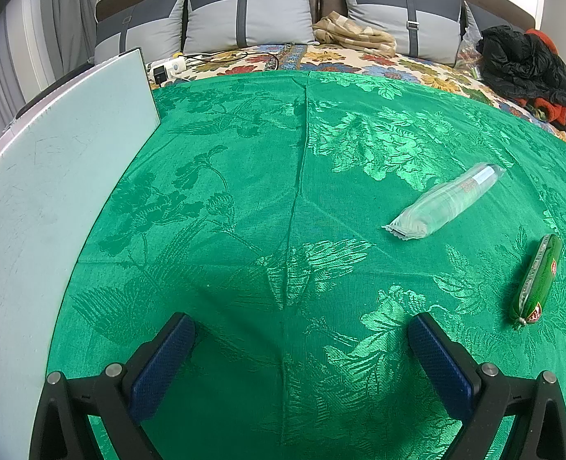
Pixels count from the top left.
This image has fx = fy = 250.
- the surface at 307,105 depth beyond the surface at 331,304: 128 mm
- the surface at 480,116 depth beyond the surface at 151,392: 188 mm
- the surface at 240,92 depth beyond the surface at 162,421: 199 mm
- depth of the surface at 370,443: 71 mm
